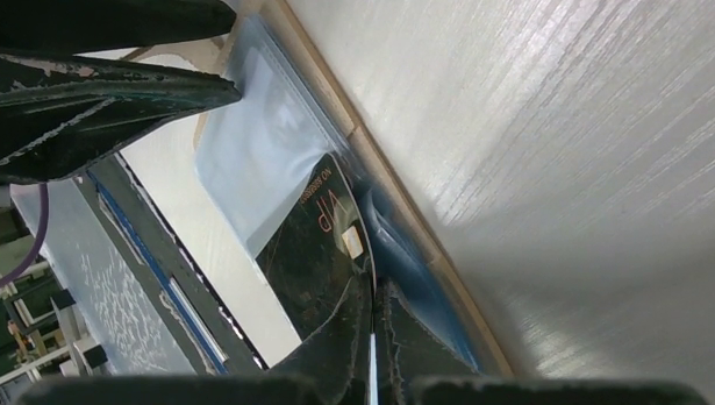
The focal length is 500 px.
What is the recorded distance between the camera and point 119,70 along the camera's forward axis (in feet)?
0.477

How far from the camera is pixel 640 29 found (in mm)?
83

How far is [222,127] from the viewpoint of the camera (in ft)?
0.614

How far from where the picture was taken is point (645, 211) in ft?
0.302

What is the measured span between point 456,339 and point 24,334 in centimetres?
496.1

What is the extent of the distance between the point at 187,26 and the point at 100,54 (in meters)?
0.056

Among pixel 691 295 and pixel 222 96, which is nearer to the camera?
pixel 691 295

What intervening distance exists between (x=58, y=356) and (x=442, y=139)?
4310mm

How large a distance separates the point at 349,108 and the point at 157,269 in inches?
10.40

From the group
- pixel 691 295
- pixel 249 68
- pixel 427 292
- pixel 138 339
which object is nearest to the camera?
pixel 691 295

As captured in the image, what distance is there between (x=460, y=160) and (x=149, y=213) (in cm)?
26.5

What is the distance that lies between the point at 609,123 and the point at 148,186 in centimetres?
28.1

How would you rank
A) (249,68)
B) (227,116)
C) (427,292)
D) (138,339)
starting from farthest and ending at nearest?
(138,339), (227,116), (249,68), (427,292)

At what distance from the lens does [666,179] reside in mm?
88

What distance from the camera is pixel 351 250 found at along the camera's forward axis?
154 millimetres

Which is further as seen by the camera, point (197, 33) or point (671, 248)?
point (197, 33)

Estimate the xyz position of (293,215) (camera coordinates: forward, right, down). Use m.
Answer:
(0.175, -0.022, 0.005)

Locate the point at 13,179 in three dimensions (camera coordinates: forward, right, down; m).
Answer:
(0.173, -0.115, -0.007)

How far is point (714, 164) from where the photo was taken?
0.081 metres

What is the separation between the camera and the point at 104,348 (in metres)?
0.736

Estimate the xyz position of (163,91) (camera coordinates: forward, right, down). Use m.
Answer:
(0.153, -0.057, -0.033)

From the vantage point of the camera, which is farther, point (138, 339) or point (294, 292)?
point (138, 339)

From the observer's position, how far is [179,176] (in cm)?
26.7
